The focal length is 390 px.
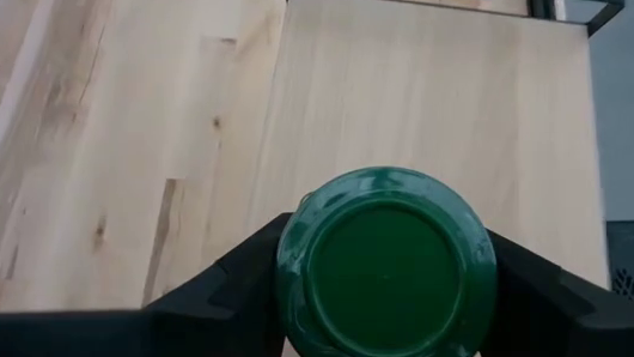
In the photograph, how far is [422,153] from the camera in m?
0.22

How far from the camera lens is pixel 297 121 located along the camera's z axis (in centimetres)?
22.6

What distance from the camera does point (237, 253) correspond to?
0.263 ft

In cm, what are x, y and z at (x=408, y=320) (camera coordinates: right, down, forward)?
(1.8, 2.7, 7.4)

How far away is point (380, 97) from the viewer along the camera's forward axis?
0.754 feet

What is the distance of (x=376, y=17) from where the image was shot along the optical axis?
0.24m

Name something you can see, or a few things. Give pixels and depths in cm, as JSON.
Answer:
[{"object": "shelf plank", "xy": [434, 92], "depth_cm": 23.0}]

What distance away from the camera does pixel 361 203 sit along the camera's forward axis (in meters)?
0.08

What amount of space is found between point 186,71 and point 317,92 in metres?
0.23

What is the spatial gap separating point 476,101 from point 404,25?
0.220 feet

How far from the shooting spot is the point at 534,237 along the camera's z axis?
0.20m

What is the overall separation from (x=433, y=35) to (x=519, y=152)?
0.09 metres

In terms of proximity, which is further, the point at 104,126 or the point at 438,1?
the point at 438,1

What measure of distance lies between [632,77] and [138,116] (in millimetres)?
1652

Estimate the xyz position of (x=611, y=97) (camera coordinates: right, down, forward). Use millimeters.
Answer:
(1057, -289, 1304)

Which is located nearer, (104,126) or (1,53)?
(104,126)

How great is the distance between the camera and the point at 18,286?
351mm

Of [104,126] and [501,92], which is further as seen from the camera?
[104,126]
